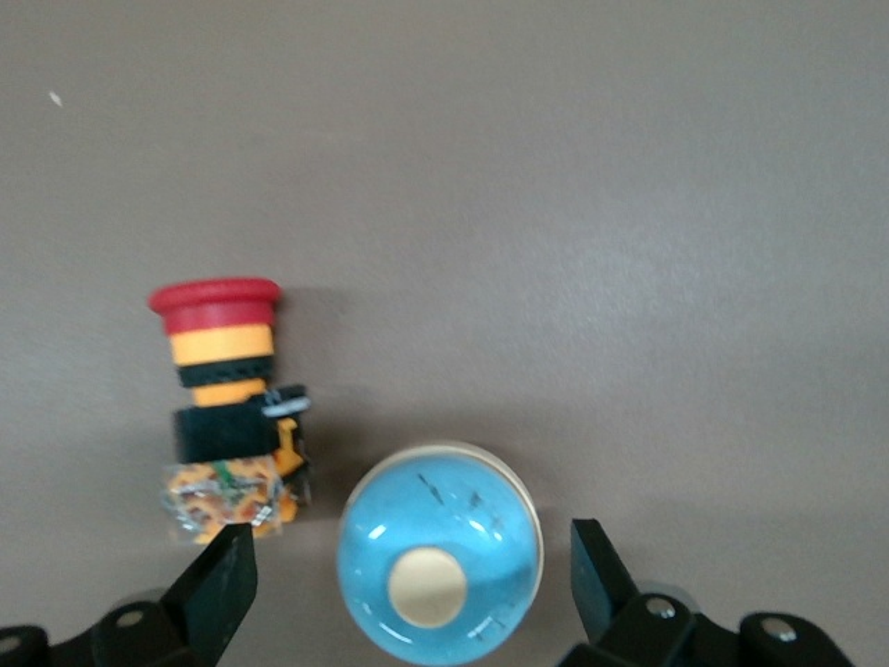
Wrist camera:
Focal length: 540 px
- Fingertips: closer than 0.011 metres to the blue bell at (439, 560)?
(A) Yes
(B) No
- B
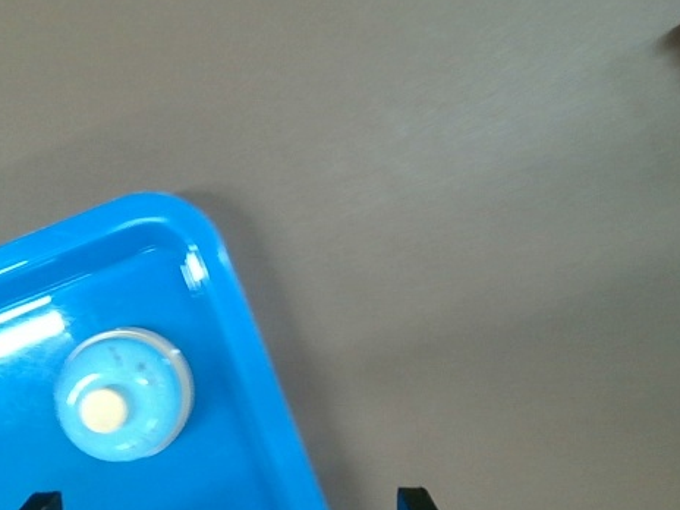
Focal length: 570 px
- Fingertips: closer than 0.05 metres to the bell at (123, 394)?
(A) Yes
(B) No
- B
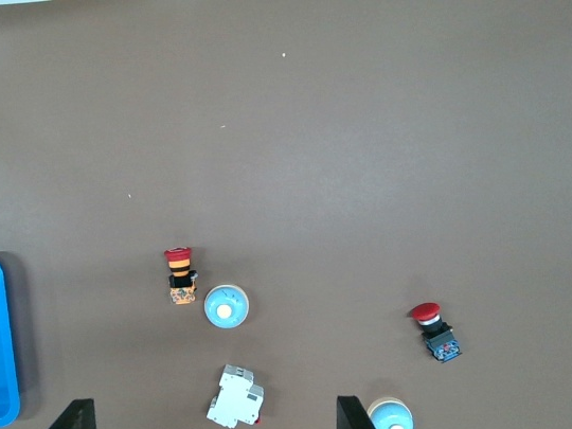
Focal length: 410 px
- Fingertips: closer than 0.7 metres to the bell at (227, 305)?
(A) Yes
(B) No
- A
